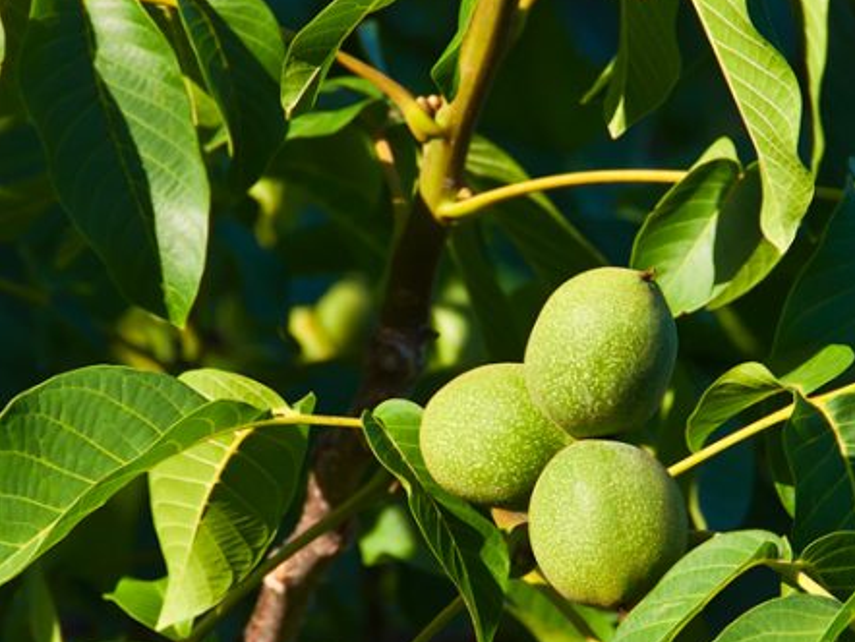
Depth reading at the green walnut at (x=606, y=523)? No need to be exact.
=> 68cm
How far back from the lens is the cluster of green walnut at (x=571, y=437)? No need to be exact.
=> 72cm
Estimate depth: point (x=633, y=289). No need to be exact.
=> 70cm
